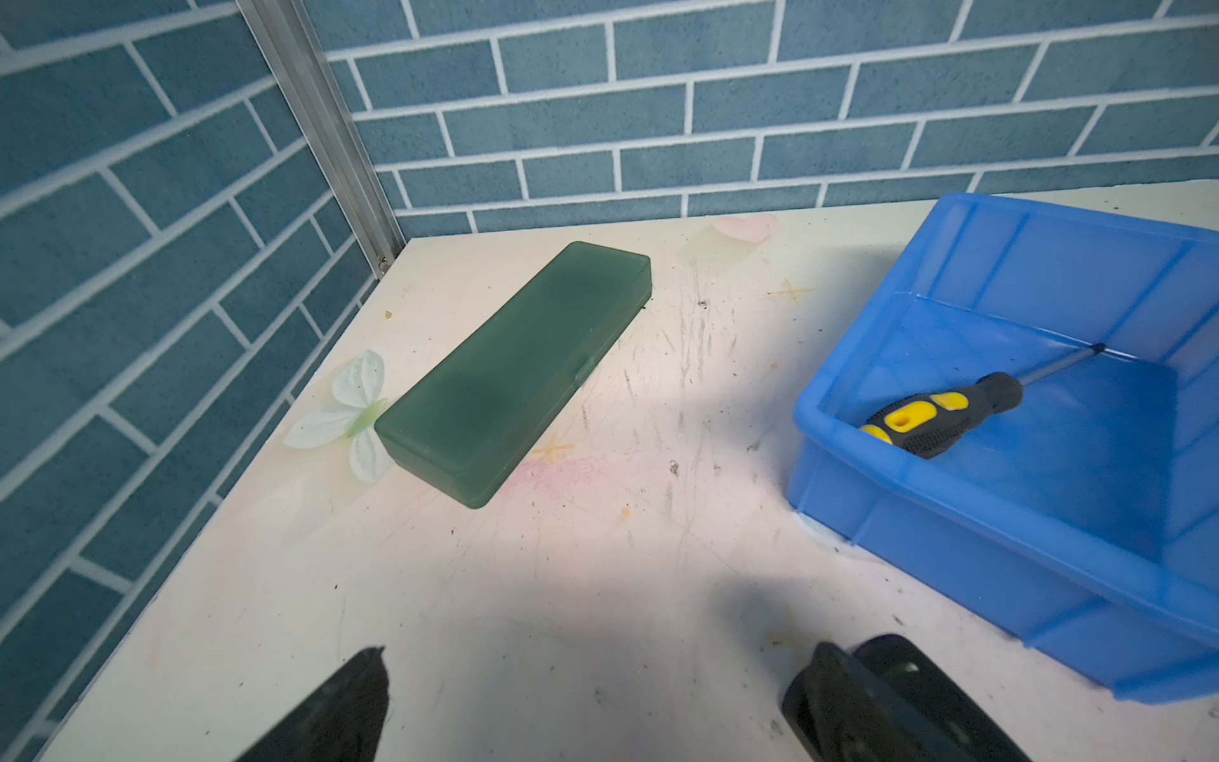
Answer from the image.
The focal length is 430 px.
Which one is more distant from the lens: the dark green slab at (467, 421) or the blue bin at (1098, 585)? dark green slab
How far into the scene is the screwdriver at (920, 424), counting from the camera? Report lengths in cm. 18.0
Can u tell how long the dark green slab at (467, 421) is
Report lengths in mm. 190
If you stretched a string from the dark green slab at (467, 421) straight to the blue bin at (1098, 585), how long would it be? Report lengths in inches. 8.8
